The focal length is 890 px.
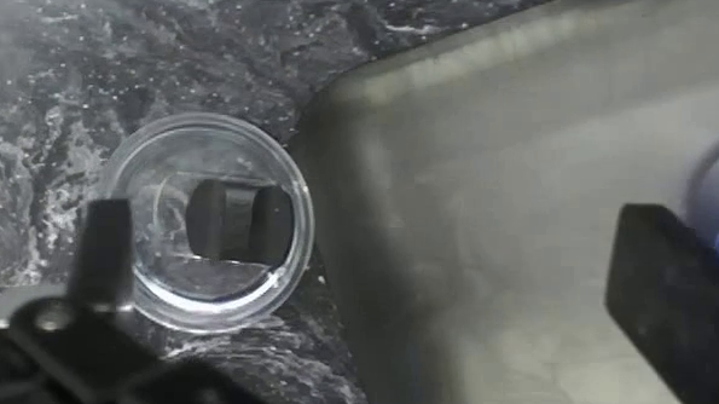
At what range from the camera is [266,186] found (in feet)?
1.150

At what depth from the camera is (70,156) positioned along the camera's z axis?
36.0 centimetres

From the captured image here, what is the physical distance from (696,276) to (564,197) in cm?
35.4

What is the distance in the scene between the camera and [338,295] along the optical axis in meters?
0.395

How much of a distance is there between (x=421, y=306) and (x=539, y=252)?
7.0 centimetres

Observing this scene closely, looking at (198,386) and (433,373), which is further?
(433,373)

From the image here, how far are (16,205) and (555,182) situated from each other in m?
0.279

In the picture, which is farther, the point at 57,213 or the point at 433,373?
the point at 433,373

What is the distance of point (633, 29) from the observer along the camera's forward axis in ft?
1.529

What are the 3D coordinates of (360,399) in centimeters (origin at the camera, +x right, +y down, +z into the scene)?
(-0.1, 8.3, 38.7)

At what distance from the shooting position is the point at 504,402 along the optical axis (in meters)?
0.525

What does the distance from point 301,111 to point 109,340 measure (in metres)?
0.247

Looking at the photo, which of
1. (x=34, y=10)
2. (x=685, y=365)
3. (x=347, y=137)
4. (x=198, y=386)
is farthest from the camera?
(x=347, y=137)

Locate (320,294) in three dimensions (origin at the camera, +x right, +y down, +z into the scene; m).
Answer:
(-0.017, 0.038, 0.373)

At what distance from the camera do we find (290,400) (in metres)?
0.389

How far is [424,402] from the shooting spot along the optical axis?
51.3 cm

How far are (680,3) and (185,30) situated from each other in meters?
0.258

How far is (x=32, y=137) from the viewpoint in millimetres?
358

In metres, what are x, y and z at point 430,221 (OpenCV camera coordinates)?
(0.037, 0.010, 0.499)

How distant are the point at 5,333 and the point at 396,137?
1.247 feet

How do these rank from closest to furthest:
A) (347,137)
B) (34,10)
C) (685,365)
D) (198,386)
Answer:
1. (198,386)
2. (685,365)
3. (34,10)
4. (347,137)

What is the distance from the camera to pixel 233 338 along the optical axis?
38.0 cm
